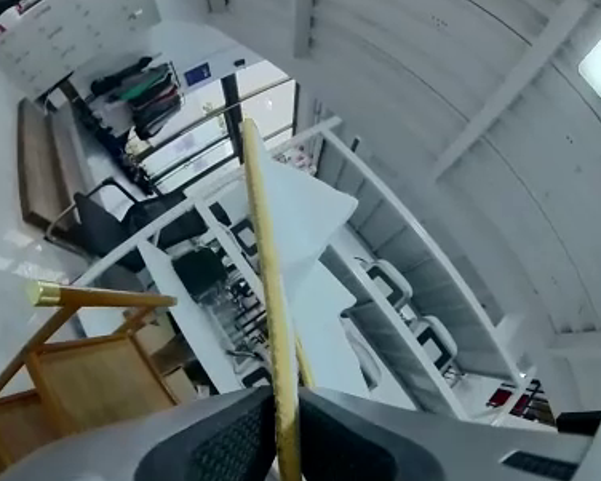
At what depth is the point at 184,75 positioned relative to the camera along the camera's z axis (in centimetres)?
325.1

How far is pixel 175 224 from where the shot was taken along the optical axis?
5.073 feet

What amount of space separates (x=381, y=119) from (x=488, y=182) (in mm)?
1095

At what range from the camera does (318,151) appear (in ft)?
5.26

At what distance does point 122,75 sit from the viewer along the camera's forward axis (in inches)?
97.49

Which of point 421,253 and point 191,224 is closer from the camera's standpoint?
point 421,253

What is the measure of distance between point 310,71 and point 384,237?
2.00 m

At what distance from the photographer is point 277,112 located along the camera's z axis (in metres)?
5.71

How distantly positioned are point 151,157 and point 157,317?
14.706 feet

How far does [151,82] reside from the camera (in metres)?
2.69

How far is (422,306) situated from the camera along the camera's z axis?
5.129 ft

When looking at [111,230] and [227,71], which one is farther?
[227,71]

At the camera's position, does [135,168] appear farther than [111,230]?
Yes

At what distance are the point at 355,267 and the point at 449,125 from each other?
149.2cm

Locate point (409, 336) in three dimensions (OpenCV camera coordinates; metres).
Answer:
(0.515, 0.434, 1.025)

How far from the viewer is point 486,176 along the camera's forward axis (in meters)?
1.66

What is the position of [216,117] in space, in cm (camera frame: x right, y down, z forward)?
(-172.9, -265.7, 474.7)

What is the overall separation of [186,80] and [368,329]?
4325 mm

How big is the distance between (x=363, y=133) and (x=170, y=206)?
178.3 cm

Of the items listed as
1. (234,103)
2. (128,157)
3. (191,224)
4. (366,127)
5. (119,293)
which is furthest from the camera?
(234,103)

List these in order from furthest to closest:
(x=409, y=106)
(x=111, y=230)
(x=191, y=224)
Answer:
(x=409, y=106) > (x=191, y=224) > (x=111, y=230)

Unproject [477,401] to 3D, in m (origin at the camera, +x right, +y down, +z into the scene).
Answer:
(1.295, 1.106, 1.303)

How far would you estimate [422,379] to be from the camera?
3.730ft
